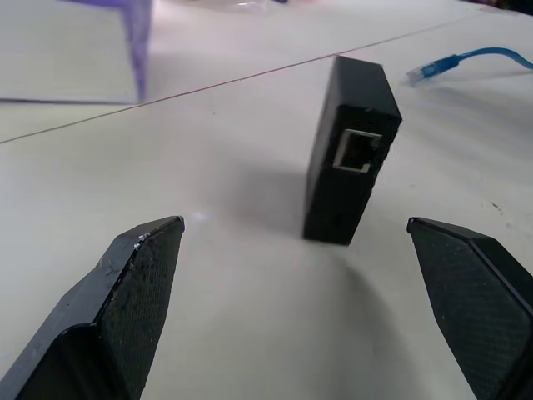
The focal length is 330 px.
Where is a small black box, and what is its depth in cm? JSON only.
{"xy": [360, 121], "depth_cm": 9.9}
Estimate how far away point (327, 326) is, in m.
0.10
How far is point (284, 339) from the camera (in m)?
0.10
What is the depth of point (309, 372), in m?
0.09
